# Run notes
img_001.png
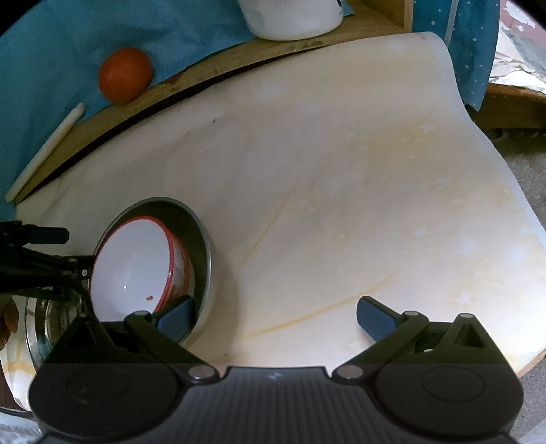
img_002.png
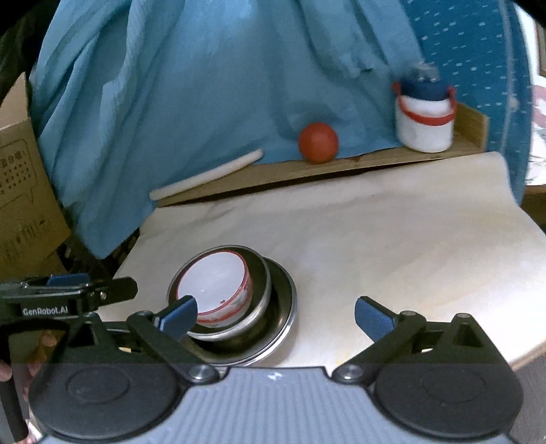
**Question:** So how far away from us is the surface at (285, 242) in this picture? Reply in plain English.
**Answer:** Its depth is about 37.9 cm.

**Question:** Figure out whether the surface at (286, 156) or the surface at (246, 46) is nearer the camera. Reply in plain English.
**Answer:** The surface at (246, 46) is closest.

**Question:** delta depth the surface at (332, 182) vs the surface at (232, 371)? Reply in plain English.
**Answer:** It's 39.1 cm deeper.

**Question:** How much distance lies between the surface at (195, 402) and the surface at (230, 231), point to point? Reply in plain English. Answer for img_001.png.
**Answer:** About 15.9 cm, straight-line.

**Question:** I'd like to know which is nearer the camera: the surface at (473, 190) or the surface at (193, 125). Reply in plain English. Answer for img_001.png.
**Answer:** The surface at (473, 190) is nearer the lens.

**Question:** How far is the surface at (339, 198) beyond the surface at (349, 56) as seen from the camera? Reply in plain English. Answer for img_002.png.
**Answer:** About 17.7 cm.

